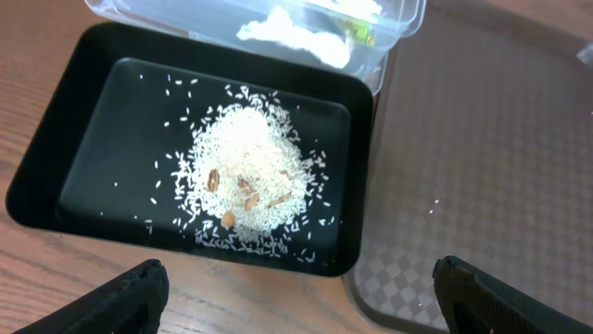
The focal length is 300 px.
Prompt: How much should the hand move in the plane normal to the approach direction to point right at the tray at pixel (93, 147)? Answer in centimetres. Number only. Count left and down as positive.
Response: (19.0, 3.3)

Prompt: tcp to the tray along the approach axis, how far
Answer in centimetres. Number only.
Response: 18.5

